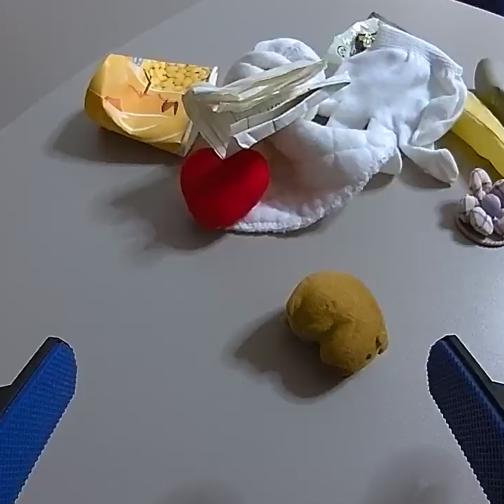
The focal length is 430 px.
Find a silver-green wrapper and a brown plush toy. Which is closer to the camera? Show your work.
Silver-green wrapper: pixel (354, 38), depth ≈ 31.4 cm
Brown plush toy: pixel (336, 320), depth ≈ 17.2 cm
Comparison: 17.2 < 31.4
Closer: brown plush toy
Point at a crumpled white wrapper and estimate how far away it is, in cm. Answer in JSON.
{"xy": [260, 103], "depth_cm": 21.1}
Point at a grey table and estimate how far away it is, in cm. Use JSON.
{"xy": [43, 220], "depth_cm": 25.4}
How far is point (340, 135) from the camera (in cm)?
22.7
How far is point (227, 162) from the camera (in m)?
0.226
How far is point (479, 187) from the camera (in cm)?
22.5
